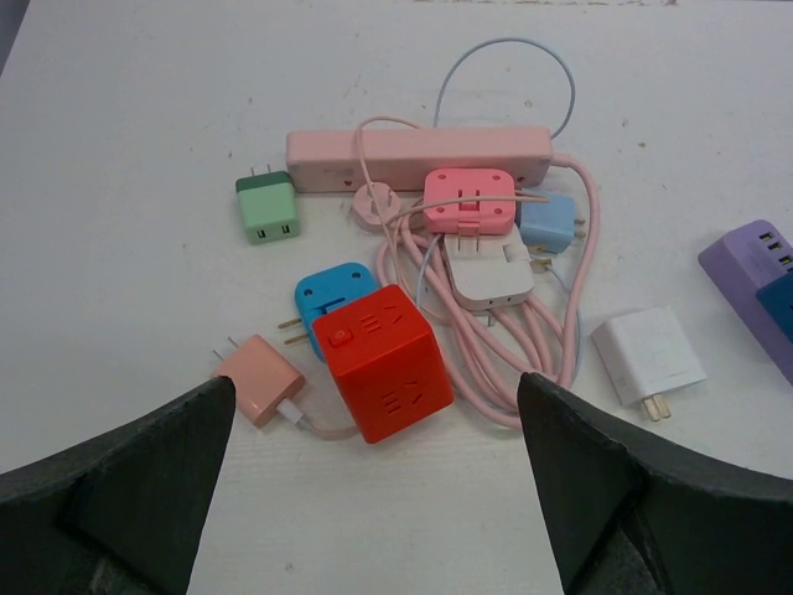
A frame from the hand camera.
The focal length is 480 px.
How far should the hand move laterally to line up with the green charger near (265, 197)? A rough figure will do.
It comes to 9 cm left.
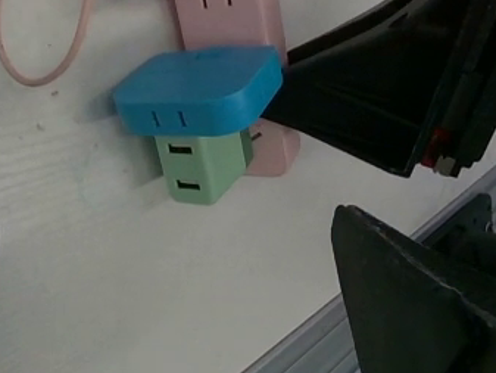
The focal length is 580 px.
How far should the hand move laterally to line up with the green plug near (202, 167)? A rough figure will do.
It comes to 1 cm right.
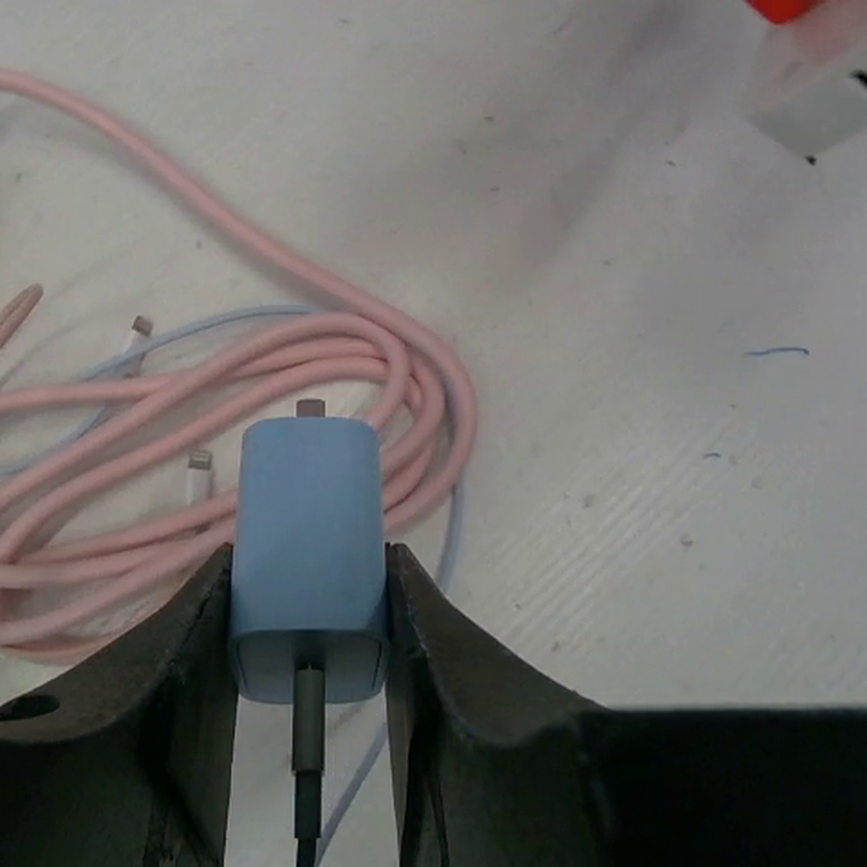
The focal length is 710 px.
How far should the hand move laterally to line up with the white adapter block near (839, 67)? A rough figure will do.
It comes to 10 cm right.
